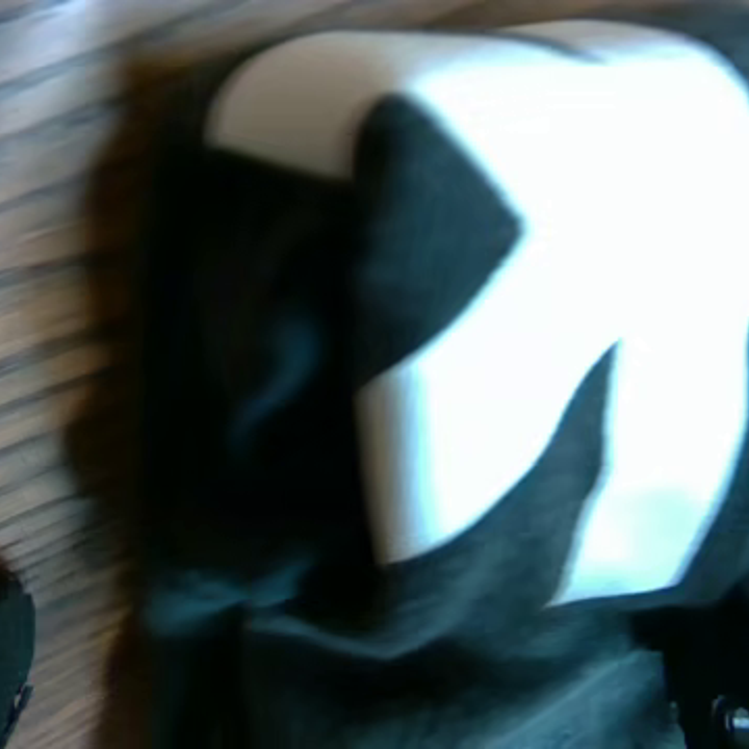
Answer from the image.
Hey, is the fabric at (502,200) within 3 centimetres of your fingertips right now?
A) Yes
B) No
B)

